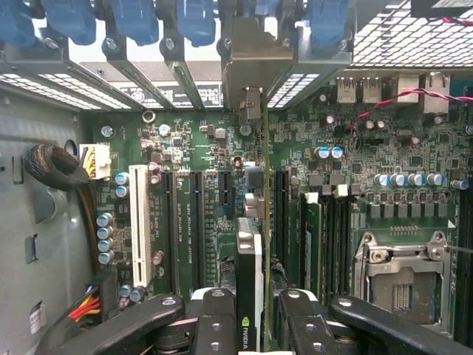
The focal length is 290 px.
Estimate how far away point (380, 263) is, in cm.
21.8
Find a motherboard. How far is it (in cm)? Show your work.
Position in the image: (365, 196)
Endpoints: (98, 186), (458, 217)
Span in pixels = sqrt((458 - 98)^2 + (217 - 186)^2) = 361 px
Real span: about 27.4 cm
Depth = focal length * real span / span in pixels = 290 * 27.4 / 361 = 22.0 cm
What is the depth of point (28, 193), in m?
0.152
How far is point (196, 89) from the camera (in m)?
0.152
